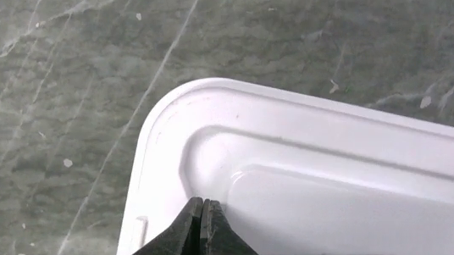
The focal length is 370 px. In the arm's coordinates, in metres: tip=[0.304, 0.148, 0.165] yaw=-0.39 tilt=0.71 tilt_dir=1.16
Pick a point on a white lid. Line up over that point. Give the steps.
White lid: at (338, 179)
Spot straight below the gripper: (209, 152)
Offset right in the picture ≈ 0.061 m
Offset up in the picture ≈ 0.008 m (measured in the arm's xy plane; from this camera angle, the point appears below the landing spot)
Picture right, in the arm's axes = (cos(yaw), sin(yaw)) = (cos(-0.39), sin(-0.39)) = (0.925, -0.380)
Picture up, in the arm's axes = (-sin(yaw), cos(yaw)) = (0.380, 0.925)
Move = offset right × picture right + offset up × picture up = 0.061 × (0.925, -0.380) + 0.008 × (0.380, 0.925) = (0.059, -0.016) m
Target = tip + move = (0.304, 0.148) + (0.059, -0.016) = (0.363, 0.132) m
Distance to move = √(0.059² + (-0.016)²) = 0.061 m
Lined up before moving (within 0.02 m)? 0.061 ≥ 0.02, so no
